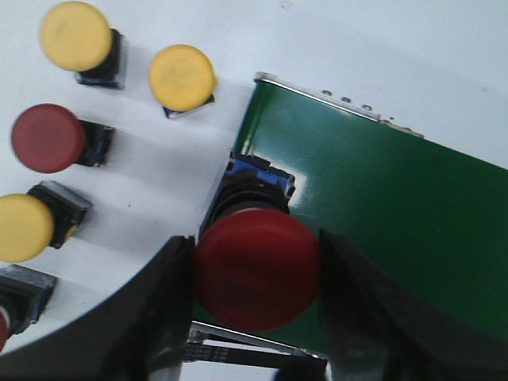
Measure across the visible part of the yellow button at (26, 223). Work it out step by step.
True size: about 3.6 cm
Opposite edges: (26, 195), (26, 259)
Size in the image = 259 - 195 = 64 px
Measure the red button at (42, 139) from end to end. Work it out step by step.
True size: about 3.7 cm
Opposite edges: (16, 153), (79, 122)
Size in the image = sqrt((79 - 16)^2 + (153 - 122)^2) = 70 px
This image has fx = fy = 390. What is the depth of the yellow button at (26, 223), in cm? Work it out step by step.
Distance = focal length * true size / size in the image = 390 * 3.6 / 64 = 21.9 cm
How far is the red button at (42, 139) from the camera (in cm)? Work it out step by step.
Distance = focal length * true size / size in the image = 390 * 3.7 / 70 = 20.6 cm
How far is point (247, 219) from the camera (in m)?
0.112
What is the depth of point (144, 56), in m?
0.292
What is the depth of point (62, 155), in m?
0.217
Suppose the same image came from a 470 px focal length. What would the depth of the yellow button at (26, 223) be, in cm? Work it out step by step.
Distance = focal length * true size / size in the image = 470 * 3.6 / 64 = 26.4 cm
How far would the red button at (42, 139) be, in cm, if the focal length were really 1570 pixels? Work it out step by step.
Distance = focal length * true size / size in the image = 1570 * 3.7 / 70 = 83.0 cm
